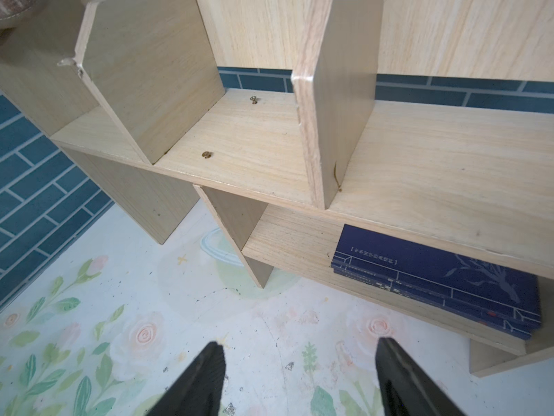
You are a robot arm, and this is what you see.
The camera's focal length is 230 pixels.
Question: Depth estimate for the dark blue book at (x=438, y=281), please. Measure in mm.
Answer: 223

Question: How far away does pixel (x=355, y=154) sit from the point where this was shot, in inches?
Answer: 8.0

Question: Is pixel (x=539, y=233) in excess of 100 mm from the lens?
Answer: Yes.

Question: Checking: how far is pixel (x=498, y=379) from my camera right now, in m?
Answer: 0.279

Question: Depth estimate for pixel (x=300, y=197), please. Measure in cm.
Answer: 18.7

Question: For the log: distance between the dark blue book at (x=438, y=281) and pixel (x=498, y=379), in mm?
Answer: 196

